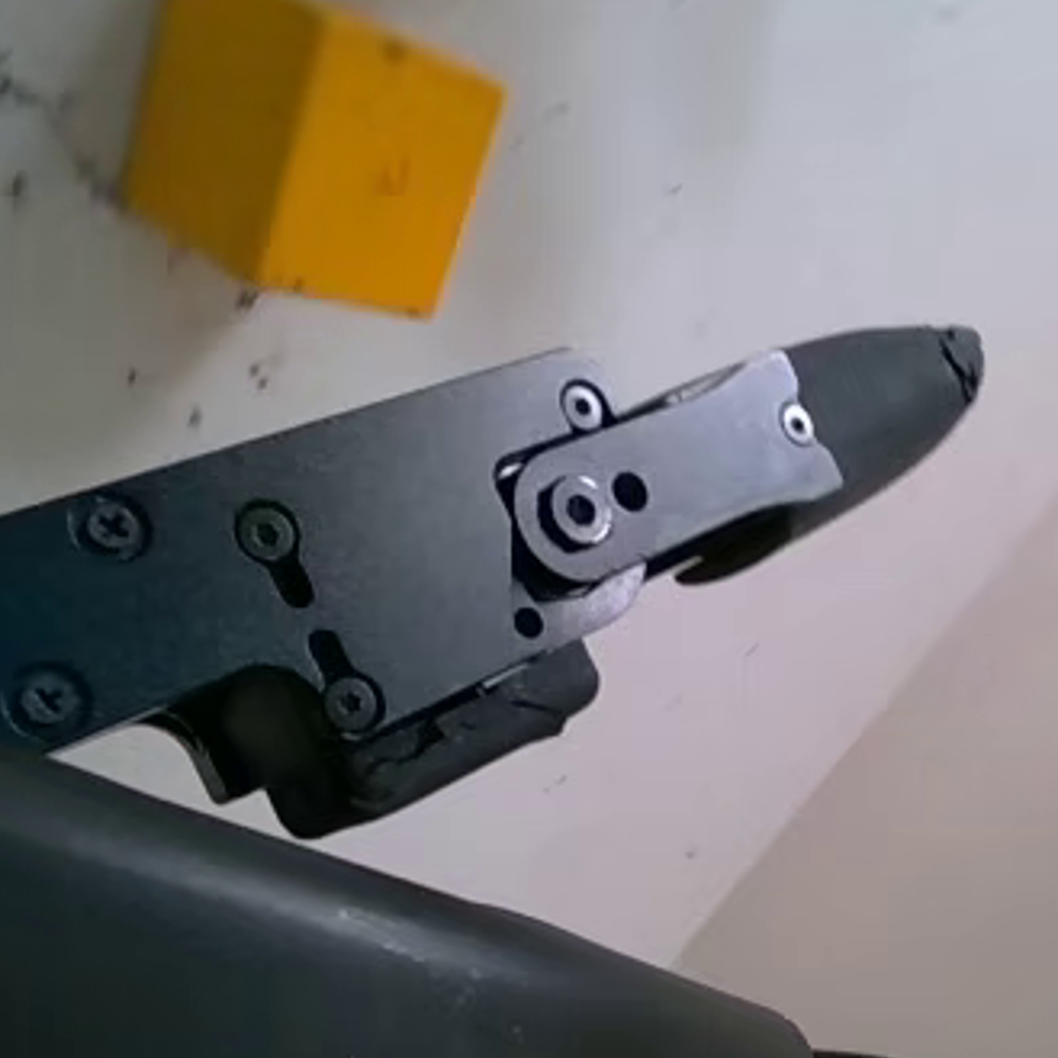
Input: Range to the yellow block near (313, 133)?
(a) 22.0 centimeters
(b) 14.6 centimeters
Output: (a)
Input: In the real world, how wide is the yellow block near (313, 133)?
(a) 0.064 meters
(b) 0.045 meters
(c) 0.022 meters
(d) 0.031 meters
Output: (a)
